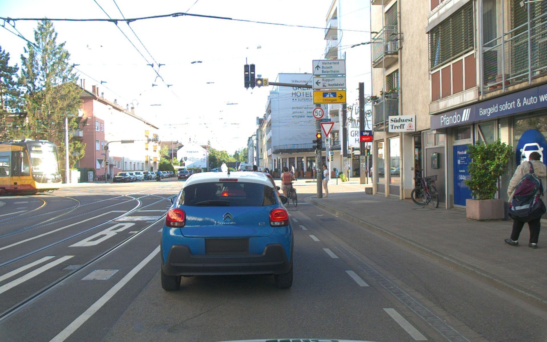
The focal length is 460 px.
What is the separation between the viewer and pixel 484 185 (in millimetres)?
11518

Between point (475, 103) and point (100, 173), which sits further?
point (100, 173)

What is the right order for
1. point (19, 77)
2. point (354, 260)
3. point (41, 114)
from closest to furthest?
point (354, 260) < point (19, 77) < point (41, 114)

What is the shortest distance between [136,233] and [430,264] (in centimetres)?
705

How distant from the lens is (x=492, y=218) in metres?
11.4

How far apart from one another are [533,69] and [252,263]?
752 cm

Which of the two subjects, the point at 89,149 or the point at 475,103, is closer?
the point at 475,103

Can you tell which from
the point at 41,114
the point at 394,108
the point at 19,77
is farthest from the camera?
the point at 41,114

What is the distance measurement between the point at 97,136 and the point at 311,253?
67.5 metres

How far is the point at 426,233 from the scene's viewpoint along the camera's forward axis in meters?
9.86

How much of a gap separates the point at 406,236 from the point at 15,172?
28761 mm

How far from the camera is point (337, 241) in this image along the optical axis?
10.1 meters

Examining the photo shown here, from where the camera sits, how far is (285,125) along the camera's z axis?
74.0m

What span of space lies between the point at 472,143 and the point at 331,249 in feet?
17.9

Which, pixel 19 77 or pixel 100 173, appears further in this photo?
pixel 100 173

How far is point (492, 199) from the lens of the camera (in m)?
11.4

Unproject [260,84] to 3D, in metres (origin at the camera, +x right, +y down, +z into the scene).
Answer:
(-0.89, -4.00, 23.02)

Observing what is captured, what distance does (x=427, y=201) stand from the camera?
52.1 feet

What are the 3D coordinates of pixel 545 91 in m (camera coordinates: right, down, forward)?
(5.48, -1.49, 9.43)

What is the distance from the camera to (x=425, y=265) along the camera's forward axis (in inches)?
287

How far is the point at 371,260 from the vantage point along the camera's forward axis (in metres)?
7.94

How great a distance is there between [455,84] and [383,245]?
619 cm

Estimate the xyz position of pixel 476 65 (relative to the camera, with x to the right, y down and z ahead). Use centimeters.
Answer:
(517, -254, 1197)
